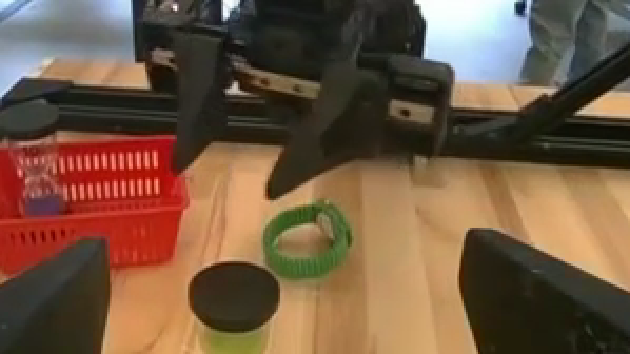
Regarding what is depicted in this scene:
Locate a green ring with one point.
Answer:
[306,241]

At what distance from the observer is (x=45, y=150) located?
1.643 ft

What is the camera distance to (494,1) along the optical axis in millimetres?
3835

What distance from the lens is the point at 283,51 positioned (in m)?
0.38

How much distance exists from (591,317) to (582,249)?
51.9 cm

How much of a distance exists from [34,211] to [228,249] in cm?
15.9

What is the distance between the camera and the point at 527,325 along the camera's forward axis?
0.302 ft

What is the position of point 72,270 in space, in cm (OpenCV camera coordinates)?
(-3.2, 1.2, 8.6)

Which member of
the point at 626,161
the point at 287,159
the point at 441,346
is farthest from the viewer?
the point at 626,161

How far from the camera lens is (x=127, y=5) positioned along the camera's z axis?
3743 millimetres

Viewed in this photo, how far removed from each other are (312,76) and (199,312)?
14.2cm

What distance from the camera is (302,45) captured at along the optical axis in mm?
376

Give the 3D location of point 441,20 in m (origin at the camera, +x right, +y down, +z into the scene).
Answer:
(0.626, -0.800, 3.521)

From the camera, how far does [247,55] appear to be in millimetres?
387

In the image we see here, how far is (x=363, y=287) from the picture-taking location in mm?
509

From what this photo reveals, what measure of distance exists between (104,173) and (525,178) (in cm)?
38.2

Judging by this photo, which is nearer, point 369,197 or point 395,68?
point 395,68

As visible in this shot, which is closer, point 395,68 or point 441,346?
point 395,68
